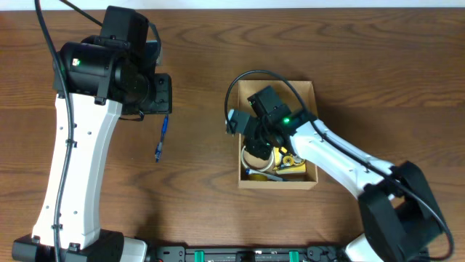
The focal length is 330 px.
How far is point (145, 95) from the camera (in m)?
0.524
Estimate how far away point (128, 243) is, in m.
0.595
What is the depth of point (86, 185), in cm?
38.8
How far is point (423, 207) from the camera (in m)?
0.446
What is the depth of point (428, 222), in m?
0.451
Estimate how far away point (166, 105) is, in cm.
55.9
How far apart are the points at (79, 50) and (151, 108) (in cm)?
18.6
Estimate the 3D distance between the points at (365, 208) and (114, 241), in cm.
34.0
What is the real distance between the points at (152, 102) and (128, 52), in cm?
12.9
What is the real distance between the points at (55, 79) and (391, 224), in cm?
45.6
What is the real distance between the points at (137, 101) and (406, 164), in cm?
40.0
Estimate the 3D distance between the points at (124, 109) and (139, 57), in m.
0.120
